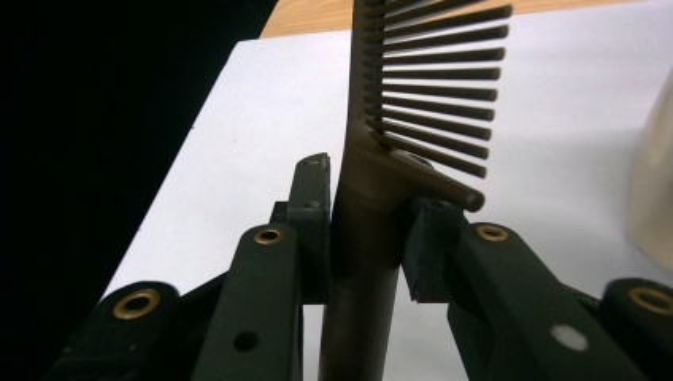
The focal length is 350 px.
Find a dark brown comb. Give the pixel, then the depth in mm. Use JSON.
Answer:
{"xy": [381, 159], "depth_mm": 85}

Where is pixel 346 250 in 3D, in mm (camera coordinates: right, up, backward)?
(3, -16, -91)

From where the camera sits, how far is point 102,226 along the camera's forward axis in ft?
2.676

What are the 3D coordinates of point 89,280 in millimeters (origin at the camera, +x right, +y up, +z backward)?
(-570, -206, -794)

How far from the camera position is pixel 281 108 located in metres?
0.334

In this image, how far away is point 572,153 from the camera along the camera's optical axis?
199 millimetres

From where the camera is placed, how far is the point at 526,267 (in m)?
0.064

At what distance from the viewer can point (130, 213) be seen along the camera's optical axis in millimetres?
875

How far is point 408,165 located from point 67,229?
90.8 centimetres

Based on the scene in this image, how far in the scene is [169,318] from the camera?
2.27 inches

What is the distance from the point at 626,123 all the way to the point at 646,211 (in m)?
0.075

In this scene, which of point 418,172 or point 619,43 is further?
point 619,43

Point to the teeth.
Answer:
(445,81)

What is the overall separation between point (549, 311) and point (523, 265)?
0.042 ft

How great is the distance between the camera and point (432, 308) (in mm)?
201

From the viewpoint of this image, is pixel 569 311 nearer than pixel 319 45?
Yes

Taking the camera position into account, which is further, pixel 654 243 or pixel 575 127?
pixel 575 127

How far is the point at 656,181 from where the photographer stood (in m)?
0.129

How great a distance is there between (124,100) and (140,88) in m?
0.059
